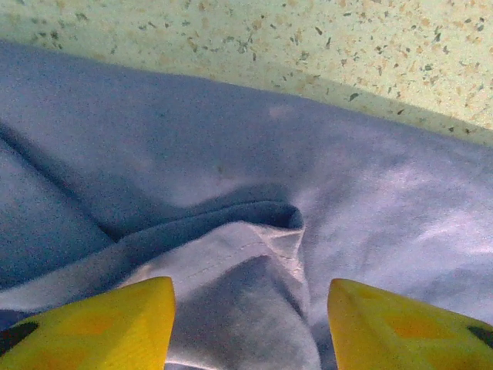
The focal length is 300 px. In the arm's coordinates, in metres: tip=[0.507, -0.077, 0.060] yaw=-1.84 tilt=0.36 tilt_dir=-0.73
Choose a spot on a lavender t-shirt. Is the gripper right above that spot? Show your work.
Lavender t-shirt: pixel (254, 254)
Where the gripper would land: (241, 266)
Error right in the image ≈ 0.005 m
Error up in the image ≈ 0.004 m
Image right, in the arm's axes = (cos(yaw), sin(yaw)) = (cos(-1.84), sin(-1.84)) = (-0.266, -0.964)
Image up, in the arm's axes = (-sin(yaw), cos(yaw)) = (0.964, -0.266)
Move = error right × image right + error up × image up = 0.005 × (-0.266, -0.964) + 0.004 × (0.964, -0.266) = (0.003, -0.006) m
Goal = tip + move = (0.507, -0.077) + (0.003, -0.006) = (0.510, -0.083) m
Length of the move = √(0.003² + (-0.006)²) = 0.007 m
Lined up (within 0.02 m)? 0.007 < 0.02, so yes
